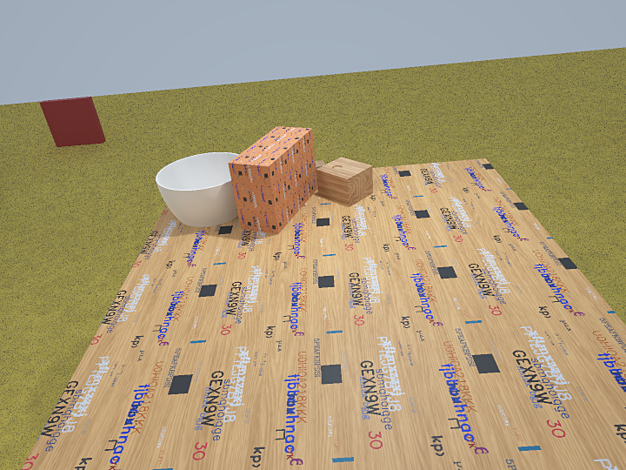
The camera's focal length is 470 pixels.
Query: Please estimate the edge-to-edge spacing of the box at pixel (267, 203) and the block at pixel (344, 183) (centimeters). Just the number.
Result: 1.8
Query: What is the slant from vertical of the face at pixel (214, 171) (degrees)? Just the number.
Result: 12
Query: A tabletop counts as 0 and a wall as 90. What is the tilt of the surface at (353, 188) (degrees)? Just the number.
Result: 90
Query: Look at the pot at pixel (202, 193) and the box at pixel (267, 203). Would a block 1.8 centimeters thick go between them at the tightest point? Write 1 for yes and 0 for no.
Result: 0
